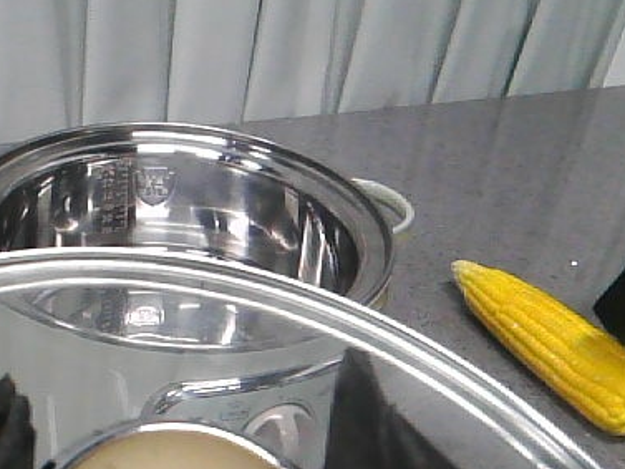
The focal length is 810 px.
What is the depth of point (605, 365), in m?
0.515
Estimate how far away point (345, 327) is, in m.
0.197
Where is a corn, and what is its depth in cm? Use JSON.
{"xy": [581, 362], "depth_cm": 52.2}
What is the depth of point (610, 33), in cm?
108.2
